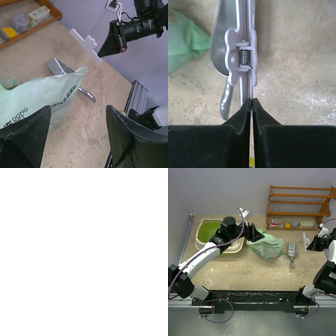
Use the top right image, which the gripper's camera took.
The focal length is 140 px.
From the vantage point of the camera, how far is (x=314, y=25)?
0.665 ft

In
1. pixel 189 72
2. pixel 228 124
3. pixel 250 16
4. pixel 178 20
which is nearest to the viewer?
pixel 228 124

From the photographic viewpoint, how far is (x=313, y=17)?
200 millimetres

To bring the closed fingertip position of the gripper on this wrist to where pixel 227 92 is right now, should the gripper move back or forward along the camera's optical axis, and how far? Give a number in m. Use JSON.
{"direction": "forward", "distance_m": 0.107}

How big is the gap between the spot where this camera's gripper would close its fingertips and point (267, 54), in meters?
0.121

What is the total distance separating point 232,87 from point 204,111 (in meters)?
0.146

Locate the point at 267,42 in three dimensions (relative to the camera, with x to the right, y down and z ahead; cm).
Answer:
(2.6, -7.2, 23.8)

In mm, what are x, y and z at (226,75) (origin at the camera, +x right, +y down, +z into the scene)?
(-45, -14, 243)

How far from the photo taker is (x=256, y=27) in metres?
0.238

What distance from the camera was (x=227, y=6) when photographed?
224 mm

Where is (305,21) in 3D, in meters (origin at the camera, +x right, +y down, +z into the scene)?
(0.081, -0.094, 0.206)

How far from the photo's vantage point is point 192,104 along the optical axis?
368 mm

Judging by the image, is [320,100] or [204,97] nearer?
[320,100]

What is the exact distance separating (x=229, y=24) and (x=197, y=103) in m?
0.220

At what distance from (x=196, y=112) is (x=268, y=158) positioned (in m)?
0.378

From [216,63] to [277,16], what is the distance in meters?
0.131

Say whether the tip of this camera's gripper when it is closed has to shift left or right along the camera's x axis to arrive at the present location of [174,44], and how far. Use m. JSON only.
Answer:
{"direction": "left", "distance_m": 0.135}

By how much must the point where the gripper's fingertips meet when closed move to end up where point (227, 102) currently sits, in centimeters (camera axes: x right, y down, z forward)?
(-4.5, 1.7, 10.8)

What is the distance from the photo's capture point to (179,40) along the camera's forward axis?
0.244m

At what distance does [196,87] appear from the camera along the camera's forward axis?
34.2 cm

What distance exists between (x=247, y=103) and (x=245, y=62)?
0.036 metres

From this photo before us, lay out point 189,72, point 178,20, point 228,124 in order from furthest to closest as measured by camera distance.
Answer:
1. point 189,72
2. point 178,20
3. point 228,124

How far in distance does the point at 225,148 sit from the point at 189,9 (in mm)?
326

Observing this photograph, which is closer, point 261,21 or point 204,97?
point 261,21

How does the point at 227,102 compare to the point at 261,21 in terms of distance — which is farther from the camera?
the point at 227,102

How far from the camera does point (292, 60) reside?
23.0 centimetres

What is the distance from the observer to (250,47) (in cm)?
11.1
